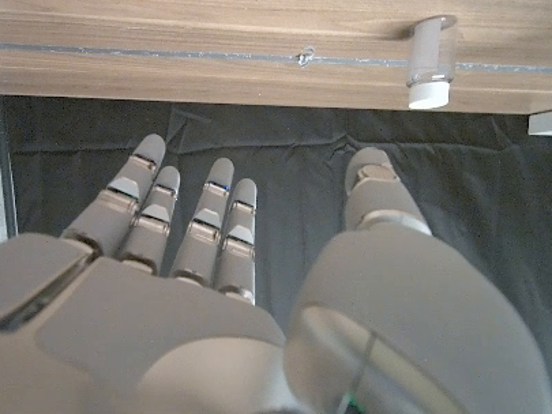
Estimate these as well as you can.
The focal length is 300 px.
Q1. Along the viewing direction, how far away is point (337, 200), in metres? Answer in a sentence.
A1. Its depth is about 0.76 meters.

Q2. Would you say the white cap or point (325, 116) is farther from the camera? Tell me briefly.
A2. Looks like point (325, 116).

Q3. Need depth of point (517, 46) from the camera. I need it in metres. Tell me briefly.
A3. Roughly 0.44 meters from the viewpoint.

